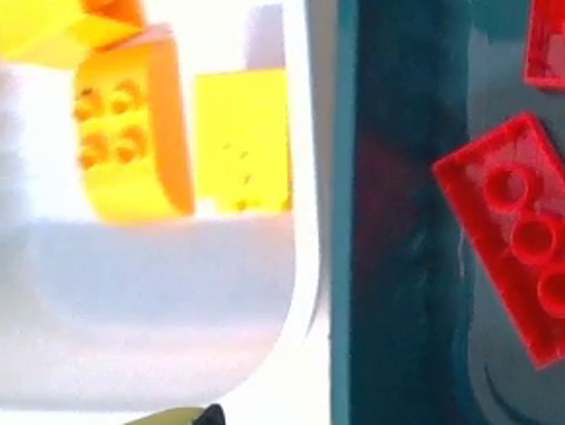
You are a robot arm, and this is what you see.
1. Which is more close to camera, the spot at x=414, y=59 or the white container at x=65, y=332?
The spot at x=414, y=59.
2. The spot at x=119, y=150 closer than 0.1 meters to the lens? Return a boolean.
False
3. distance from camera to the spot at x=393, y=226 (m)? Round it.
0.20 meters.
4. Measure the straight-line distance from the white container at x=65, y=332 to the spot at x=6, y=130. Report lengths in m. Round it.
0.08 meters.
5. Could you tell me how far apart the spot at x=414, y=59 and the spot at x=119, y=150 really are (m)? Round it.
0.11 meters.
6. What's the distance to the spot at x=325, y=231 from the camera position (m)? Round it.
0.19 meters.
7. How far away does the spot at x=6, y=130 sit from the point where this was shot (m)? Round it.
0.30 meters.
